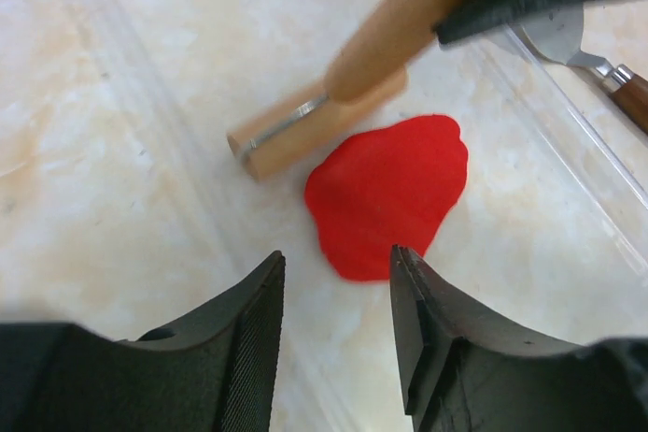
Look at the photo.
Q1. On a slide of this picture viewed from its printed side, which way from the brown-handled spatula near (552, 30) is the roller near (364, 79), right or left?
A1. Left.

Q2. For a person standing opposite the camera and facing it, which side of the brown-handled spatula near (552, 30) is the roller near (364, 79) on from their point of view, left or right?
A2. Right.

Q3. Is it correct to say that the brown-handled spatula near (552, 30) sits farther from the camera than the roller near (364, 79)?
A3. Yes.

